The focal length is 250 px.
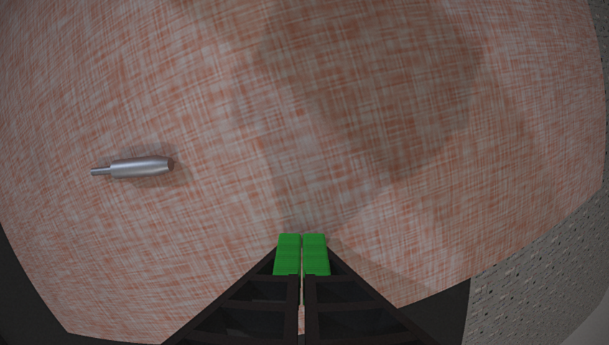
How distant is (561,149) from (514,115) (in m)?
0.060

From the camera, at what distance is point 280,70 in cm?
9.0

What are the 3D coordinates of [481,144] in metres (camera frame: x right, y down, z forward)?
(0.085, -0.013, 0.099)

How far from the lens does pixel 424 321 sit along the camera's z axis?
0.429 feet

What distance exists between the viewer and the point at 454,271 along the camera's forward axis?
119mm

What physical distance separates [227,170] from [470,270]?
0.145 meters

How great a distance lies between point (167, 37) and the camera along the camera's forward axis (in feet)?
0.274

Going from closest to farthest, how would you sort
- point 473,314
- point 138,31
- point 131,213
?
point 138,31, point 131,213, point 473,314

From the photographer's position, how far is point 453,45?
87mm

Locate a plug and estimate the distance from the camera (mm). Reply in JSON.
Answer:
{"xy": [136, 167], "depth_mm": 89}

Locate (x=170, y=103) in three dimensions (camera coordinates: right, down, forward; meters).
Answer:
(-0.055, -0.029, 0.091)

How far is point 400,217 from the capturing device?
0.353 ft

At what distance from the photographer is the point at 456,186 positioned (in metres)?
0.105

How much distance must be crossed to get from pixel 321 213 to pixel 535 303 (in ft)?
8.719

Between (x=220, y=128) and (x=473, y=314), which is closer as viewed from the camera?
(x=220, y=128)

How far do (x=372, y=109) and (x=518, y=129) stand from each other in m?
0.086

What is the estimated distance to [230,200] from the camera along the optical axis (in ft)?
0.338

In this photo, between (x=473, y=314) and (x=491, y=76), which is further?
(x=473, y=314)
